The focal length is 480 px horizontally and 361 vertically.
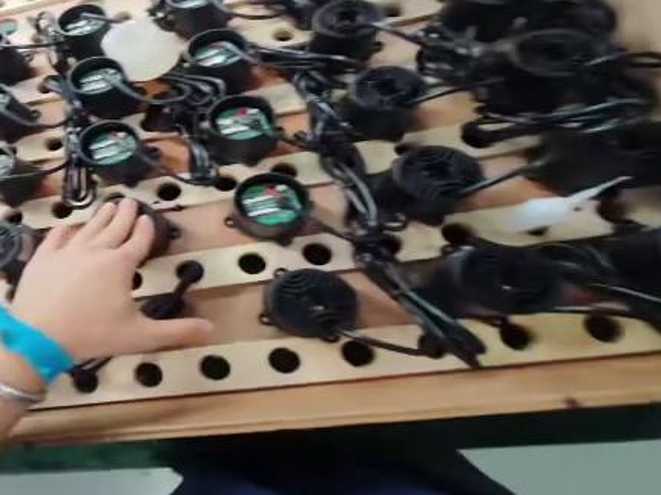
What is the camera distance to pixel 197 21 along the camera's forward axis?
1.483 ft

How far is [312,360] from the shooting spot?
0.424 m

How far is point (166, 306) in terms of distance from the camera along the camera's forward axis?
406 mm

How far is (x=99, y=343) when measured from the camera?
0.883ft

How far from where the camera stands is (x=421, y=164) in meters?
0.405

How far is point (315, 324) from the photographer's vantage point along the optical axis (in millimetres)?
360

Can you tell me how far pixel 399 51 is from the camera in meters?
0.491

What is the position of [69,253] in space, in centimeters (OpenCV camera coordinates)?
(-16.0, 1.2, 28.8)

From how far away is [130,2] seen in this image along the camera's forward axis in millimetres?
483

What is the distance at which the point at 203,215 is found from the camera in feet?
1.448
